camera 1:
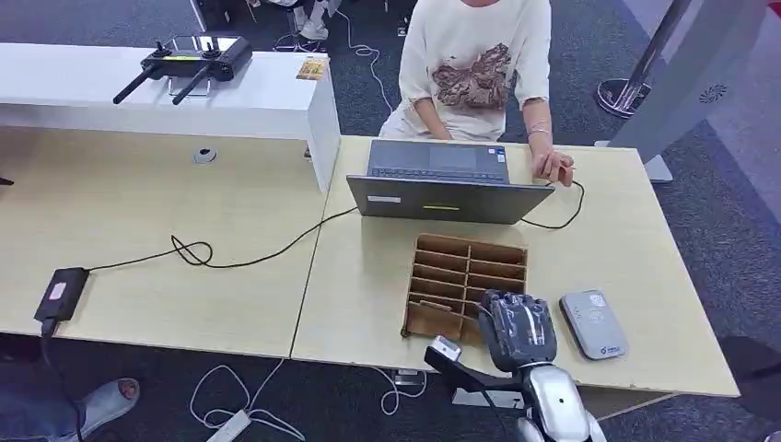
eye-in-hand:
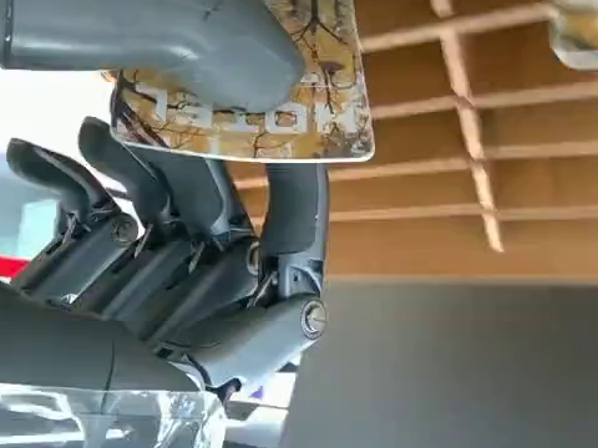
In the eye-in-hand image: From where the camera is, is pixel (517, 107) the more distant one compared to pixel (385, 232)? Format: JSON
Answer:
{"result": false}
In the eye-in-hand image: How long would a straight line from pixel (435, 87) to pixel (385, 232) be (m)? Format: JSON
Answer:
{"result_m": 0.088}
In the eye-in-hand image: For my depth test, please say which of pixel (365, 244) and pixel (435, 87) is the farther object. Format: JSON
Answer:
{"result": "pixel (365, 244)"}
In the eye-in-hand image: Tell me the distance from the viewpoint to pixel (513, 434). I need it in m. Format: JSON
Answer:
{"result_m": 0.249}
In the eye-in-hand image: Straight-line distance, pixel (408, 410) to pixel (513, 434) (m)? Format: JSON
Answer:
{"result_m": 0.051}
